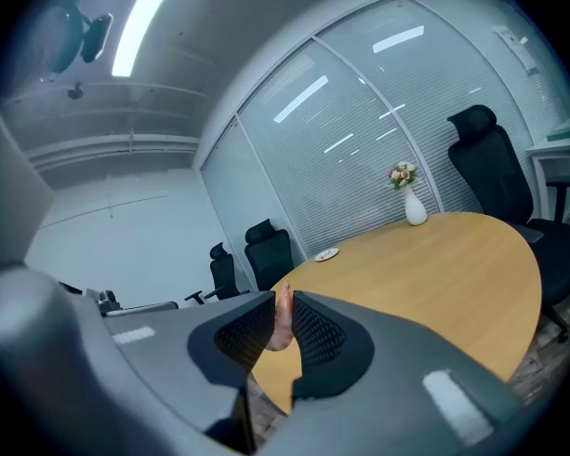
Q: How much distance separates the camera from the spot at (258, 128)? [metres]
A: 1.149 metres
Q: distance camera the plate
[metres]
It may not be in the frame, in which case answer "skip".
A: 0.808 metres
